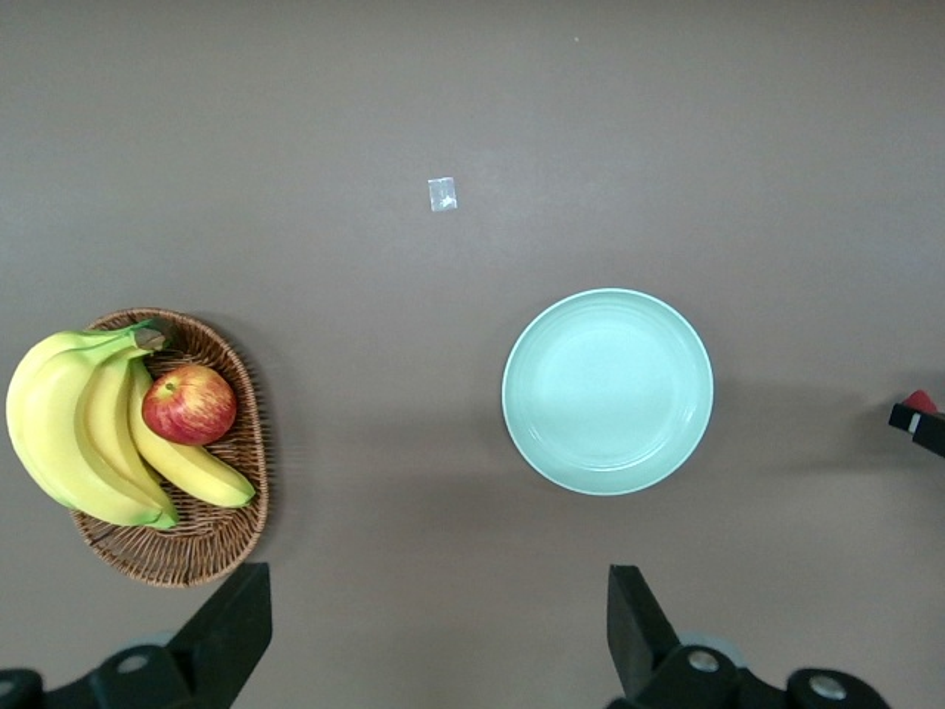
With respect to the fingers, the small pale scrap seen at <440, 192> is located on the left.
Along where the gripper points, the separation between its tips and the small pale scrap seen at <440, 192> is 15.7 inches.
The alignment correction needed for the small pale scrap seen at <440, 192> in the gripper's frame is 1.0 inches left and 7.4 inches up.
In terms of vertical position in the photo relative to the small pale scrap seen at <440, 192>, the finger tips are further down.
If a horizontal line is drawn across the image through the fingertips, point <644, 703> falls below it.
